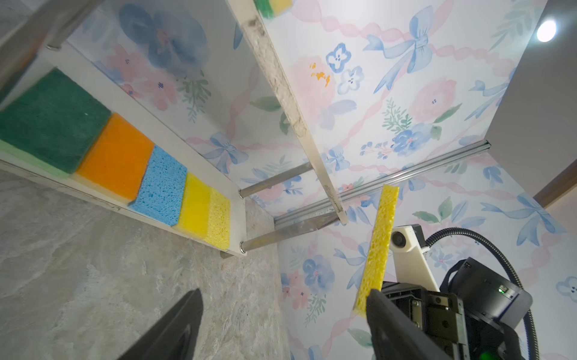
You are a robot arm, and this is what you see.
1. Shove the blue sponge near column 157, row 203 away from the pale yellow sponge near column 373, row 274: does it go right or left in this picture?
left
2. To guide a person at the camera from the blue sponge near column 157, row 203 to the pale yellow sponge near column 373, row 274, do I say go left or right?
right
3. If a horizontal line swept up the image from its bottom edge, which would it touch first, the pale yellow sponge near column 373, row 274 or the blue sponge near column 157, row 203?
the pale yellow sponge
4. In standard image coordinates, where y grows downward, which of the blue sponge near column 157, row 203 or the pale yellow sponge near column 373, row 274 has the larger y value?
the pale yellow sponge
